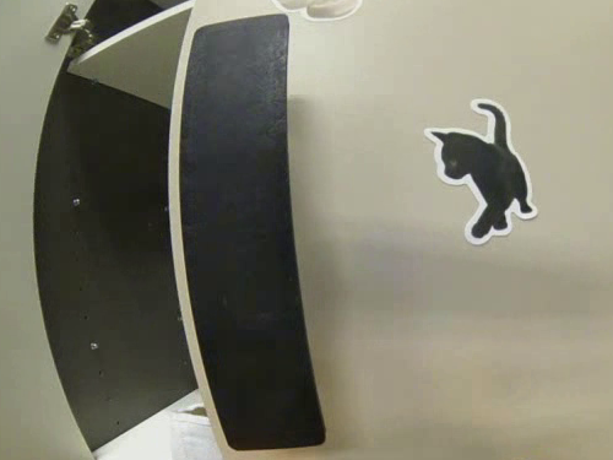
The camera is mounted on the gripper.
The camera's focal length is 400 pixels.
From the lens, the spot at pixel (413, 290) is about thirteen centimetres away.
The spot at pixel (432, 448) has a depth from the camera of thirteen centimetres.
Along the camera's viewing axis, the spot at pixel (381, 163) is fourteen centimetres out.
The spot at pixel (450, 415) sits thirteen centimetres from the camera.
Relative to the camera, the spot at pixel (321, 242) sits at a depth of fourteen centimetres.
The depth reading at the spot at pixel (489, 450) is twelve centimetres.
